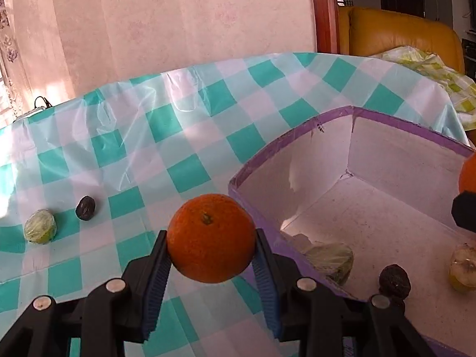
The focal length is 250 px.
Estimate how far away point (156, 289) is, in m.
0.085
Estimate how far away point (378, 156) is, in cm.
30.7
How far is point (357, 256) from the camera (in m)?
0.244
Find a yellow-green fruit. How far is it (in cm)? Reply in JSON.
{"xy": [40, 226], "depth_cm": 32.1}
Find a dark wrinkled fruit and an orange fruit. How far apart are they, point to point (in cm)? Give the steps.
Dark wrinkled fruit: pixel (393, 278), depth: about 18.5 cm
Orange fruit: pixel (210, 241), depth: about 9.8 cm
Offset in the image plane: about 19.1 cm
Depth offset = 18.5 - 9.8 = 8.7 cm
Straight-line distance = sqrt(offset in the image plane^2 + depth offset^2) = sqrt(19.1^2 + 8.7^2) = 21.0 cm
